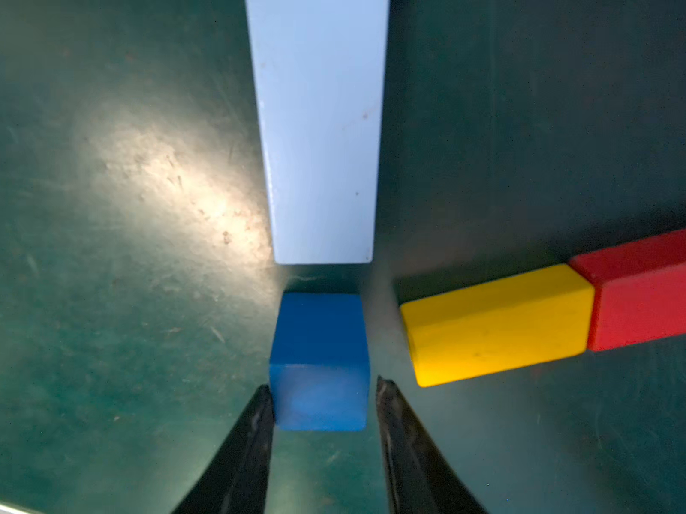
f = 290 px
### Which is closer to the camera if you compare the yellow block located at (497, 320) and the light blue block located at (320, 133)?
A) the yellow block B) the light blue block
B

### Which is the far one, the surface at (505, 392) or the surface at (4, 222)?
A) the surface at (4, 222) B) the surface at (505, 392)
B

### Which would the camera see as farther away: the surface at (163, 238) or the surface at (106, 453)?
A) the surface at (106, 453) B) the surface at (163, 238)
A

### Compare the depth of the surface at (653, 84) and the surface at (644, 458); which is closer to the camera?
A) the surface at (653, 84) B) the surface at (644, 458)
A

### How far is the dark blue cube located at (320, 339) from me, looking through this camera?
A) 0.09 m B) 0.04 m
A

### Estimate the distance that separates the yellow block located at (497, 320) and the light blue block located at (320, 133).
A) 0.05 m B) 0.08 m
B

